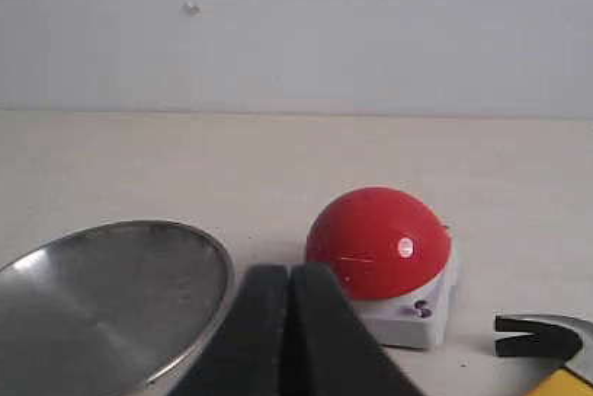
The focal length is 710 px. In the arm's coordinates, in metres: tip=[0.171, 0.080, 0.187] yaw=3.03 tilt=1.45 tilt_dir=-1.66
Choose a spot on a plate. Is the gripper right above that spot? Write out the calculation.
Plate: at (82, 318)
Where the gripper would land: below the picture
Offset right in the picture ≈ -0.174 m
Offset up in the picture ≈ 0.276 m
Picture right, in the arm's axes = (cos(yaw), sin(yaw)) = (cos(3.03), sin(3.03)) = (-0.994, 0.111)
Picture up, in the arm's axes = (-sin(yaw), cos(yaw)) = (-0.111, -0.994)
Move = offset right * picture right + offset up * picture up = -0.174 * (-0.994, 0.111) + 0.276 * (-0.111, -0.994) = (0.142, -0.294) m
Goal = tip + move = (0.171, 0.080) + (0.142, -0.294) = (0.313, -0.214) m
Distance to move = sqrt(0.142^2 + (-0.294)^2) = 0.326 m
Lined up (within 0.02 m)? 0.326 >= 0.02, so no
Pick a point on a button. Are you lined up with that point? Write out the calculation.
Button: at (378, 246)
Where the gripper would land: below the picture
Offset right in the picture ≈ 0.027 m
Offset up in the picture ≈ 0.236 m
Picture right, in the arm's axes = (cos(yaw), sin(yaw)) = (cos(3.03), sin(3.03)) = (-0.994, 0.111)
Picture up, in the arm's axes = (-sin(yaw), cos(yaw)) = (-0.111, -0.994)
Move = offset right * picture right + offset up * picture up = 0.027 * (-0.994, 0.111) + 0.236 * (-0.111, -0.994) = (-0.053, -0.232) m
Goal = tip + move = (0.171, 0.080) + (-0.053, -0.232) = (0.118, -0.152) m
Distance to move = sqrt((-0.053)^2 + (-0.232)^2) = 0.238 m
Lined up (within 0.02 m)? 0.238 >= 0.02, so no
